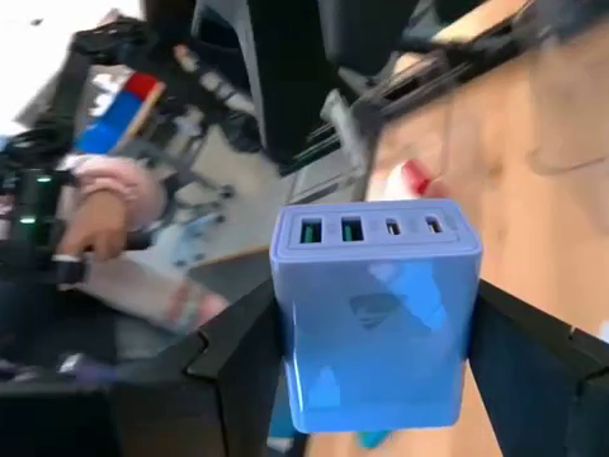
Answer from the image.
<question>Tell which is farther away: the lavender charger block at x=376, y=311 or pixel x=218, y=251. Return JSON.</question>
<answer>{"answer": "pixel x=218, y=251"}</answer>
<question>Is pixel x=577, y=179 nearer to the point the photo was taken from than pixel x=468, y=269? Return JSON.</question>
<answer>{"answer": false}</answer>
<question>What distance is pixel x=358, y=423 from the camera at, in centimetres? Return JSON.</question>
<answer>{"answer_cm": 10.3}</answer>
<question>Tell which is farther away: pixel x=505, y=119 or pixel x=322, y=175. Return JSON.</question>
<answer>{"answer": "pixel x=322, y=175"}</answer>
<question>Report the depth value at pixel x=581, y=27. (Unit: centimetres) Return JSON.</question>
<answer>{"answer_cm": 48.0}</answer>
